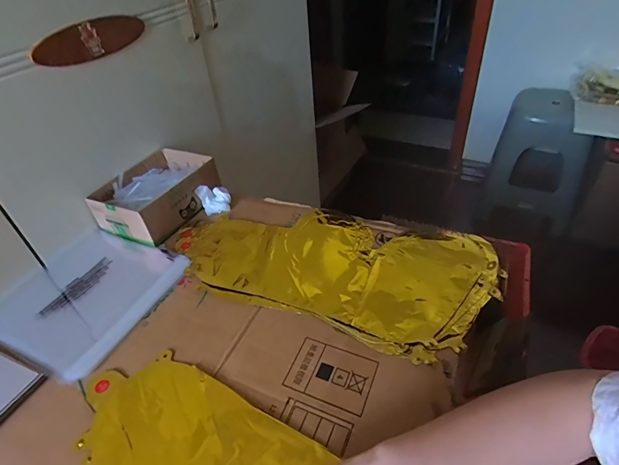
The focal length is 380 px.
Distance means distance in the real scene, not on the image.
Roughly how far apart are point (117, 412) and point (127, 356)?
0.070m

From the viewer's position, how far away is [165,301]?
0.524m

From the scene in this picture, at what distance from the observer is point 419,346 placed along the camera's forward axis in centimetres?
44.1

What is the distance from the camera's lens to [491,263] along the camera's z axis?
0.528m

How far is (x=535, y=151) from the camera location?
2150 millimetres

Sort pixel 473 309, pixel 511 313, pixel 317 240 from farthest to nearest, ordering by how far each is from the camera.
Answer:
pixel 511 313 > pixel 317 240 > pixel 473 309

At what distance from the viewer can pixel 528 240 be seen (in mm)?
2145

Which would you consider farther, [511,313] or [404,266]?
[511,313]

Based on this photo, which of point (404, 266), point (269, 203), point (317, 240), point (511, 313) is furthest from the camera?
point (511, 313)

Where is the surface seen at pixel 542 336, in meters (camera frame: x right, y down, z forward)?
(0.858, 0.382, 1.398)

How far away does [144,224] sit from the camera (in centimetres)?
58.6

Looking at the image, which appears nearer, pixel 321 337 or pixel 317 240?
pixel 321 337

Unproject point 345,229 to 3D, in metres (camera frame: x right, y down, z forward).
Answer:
(0.059, -0.005, 0.619)

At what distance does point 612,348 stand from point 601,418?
0.602 metres

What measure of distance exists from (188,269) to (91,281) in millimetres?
143

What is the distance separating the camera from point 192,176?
2.181 feet

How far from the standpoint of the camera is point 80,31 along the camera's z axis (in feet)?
1.821

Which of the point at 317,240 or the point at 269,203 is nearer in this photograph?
the point at 317,240

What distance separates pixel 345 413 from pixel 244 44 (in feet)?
3.583

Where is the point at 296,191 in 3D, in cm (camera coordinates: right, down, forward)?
(-5.1, -16.1, 149.8)

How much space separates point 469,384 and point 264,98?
3.402ft

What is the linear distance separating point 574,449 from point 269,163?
48.96 inches

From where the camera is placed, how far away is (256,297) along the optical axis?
20.13 inches
